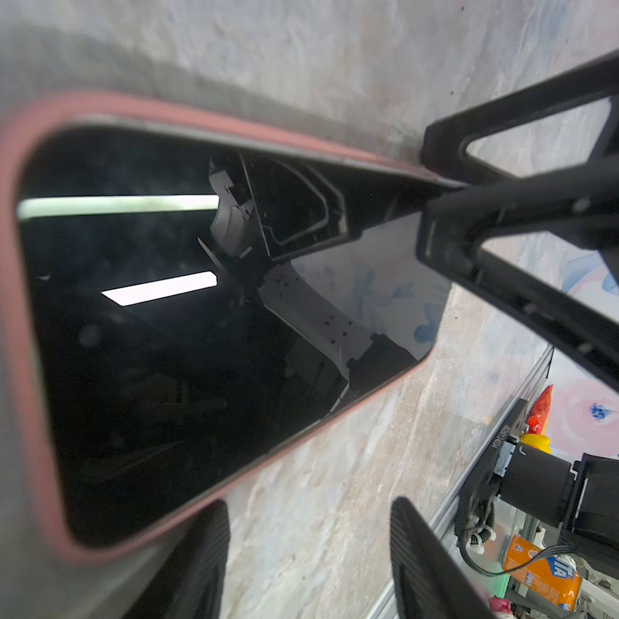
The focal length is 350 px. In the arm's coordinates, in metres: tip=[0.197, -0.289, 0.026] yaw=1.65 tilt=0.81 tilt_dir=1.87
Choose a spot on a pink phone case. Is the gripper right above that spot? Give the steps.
Pink phone case: pixel (67, 110)
Going straight down, the gripper lands at: (260, 480)
Offset right in the picture ≈ -0.036 m
Offset up in the picture ≈ 0.089 m
Picture right, in the arm's axes = (cos(yaw), sin(yaw)) = (cos(1.65), sin(1.65)) = (-0.079, 0.997)
Picture up, in the arm's axes = (-sin(yaw), cos(yaw)) = (-0.997, -0.079)
Move = offset right * picture right + offset up * picture up = -0.036 * (-0.079, 0.997) + 0.089 * (-0.997, -0.079) = (-0.086, -0.043) m
Goal = tip + move = (0.197, -0.289) + (-0.086, -0.043) = (0.111, -0.332) m
Length of the move = sqrt((-0.086)^2 + (-0.043)^2) = 0.096 m
Lined up (within 0.02 m)? 0.096 >= 0.02, so no
